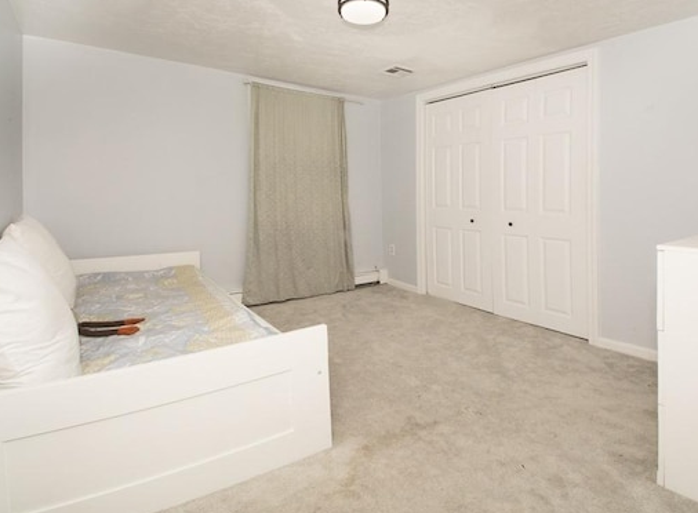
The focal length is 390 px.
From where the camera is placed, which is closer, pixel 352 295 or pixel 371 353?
pixel 371 353

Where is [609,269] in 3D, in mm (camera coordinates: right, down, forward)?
(1883, 93, 2727)

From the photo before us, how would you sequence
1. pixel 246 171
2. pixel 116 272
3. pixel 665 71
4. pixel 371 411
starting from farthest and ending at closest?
pixel 246 171
pixel 116 272
pixel 665 71
pixel 371 411

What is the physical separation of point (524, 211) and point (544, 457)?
2182mm

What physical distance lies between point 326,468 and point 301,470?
0.10m

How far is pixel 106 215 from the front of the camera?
11.0ft

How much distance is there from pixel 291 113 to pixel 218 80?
732 mm

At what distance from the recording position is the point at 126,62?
330cm

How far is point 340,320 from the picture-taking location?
11.4 ft

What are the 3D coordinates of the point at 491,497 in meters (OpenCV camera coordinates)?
(0.51, 0.85, 1.38)

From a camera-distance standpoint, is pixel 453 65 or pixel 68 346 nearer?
pixel 68 346

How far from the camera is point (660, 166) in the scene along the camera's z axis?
2429 mm

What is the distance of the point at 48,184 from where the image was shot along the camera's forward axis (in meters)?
3.13

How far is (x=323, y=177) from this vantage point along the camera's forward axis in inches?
168

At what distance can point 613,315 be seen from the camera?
2.71 meters

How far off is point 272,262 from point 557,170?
108 inches

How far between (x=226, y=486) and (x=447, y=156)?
3.41m

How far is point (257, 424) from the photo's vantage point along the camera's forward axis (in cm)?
151

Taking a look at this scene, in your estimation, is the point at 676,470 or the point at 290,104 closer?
the point at 676,470

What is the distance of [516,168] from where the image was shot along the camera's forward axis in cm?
327

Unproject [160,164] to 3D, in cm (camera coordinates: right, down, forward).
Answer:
(-164, -81, 352)

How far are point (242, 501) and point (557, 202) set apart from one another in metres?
2.89

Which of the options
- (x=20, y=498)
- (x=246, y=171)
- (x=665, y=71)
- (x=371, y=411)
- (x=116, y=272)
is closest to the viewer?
(x=20, y=498)
